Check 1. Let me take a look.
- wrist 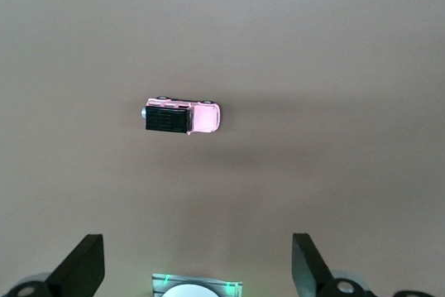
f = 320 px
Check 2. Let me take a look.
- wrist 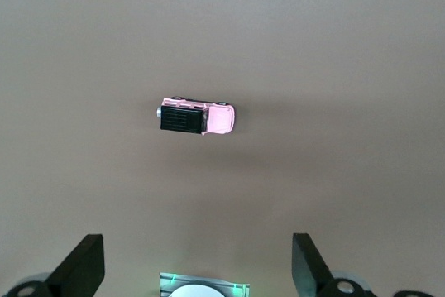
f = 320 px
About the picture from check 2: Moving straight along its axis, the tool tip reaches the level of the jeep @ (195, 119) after 0.370 m.
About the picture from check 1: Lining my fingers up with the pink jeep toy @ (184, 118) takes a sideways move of 0.047 m left.
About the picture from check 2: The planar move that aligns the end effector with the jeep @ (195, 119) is 0.029 m left and 0.030 m up.
